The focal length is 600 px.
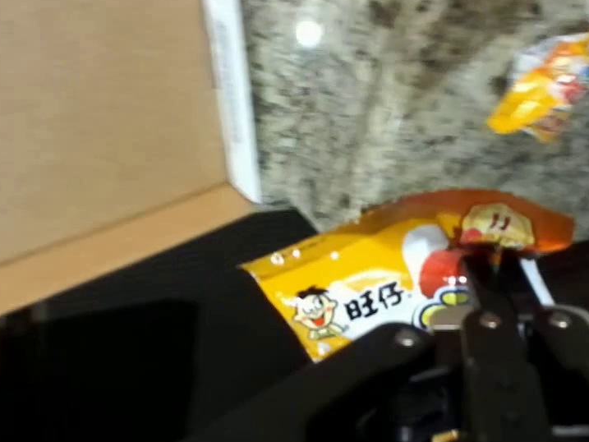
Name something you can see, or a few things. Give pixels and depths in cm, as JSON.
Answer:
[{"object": "yellow packet", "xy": [390, 269], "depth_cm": 15.7}]

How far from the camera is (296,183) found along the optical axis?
1.550 feet

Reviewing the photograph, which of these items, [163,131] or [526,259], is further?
[163,131]

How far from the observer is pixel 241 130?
0.465 metres

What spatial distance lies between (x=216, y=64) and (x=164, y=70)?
0.037 m

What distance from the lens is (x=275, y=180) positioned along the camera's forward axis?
0.503 metres

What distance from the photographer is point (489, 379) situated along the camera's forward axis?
95 millimetres

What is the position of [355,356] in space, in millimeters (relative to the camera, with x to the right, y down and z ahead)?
(12, 26, 113)

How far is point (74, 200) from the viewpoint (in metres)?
0.440

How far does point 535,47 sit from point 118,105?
0.288 metres

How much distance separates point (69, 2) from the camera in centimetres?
36.8

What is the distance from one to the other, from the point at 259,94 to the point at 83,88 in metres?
0.122

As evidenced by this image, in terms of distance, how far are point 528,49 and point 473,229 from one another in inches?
12.08

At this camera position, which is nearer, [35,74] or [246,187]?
[35,74]

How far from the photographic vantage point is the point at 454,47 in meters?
0.375

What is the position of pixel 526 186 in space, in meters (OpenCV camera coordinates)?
(0.207, -0.031, 0.514)

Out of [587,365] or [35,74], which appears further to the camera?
[35,74]

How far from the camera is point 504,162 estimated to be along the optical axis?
0.477 meters
